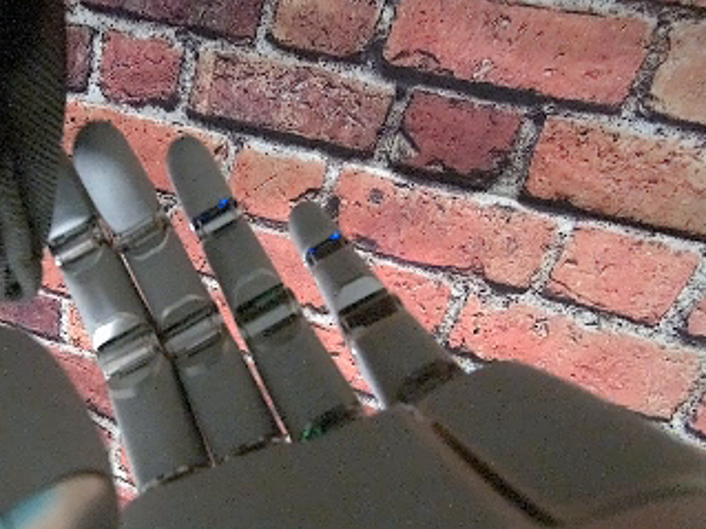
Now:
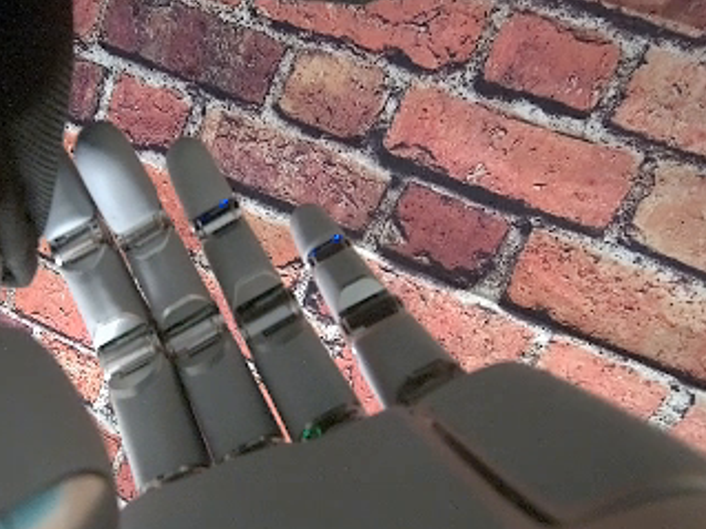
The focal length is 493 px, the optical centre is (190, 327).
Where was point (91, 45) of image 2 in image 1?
[74, 7]
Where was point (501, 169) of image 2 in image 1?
[508, 60]
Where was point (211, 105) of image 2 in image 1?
[203, 47]
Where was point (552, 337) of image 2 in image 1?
[576, 224]
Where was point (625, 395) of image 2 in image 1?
[655, 269]
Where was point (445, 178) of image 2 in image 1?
[451, 80]
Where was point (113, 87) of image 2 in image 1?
[103, 46]
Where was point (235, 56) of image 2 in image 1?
out of view
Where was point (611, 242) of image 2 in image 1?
[629, 117]
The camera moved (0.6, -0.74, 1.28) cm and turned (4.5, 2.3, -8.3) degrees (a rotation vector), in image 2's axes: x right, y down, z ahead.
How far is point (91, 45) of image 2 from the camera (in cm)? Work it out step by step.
Match in image 1: (74, 7)
Lens distortion: small, but non-square pixels can throw off triangulation
Estimated depth ≈ 49.3 cm
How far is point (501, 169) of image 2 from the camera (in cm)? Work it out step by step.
Match in image 1: (508, 60)
Lens distortion: small, but non-square pixels can throw off triangulation
Estimated depth ≈ 39.9 cm
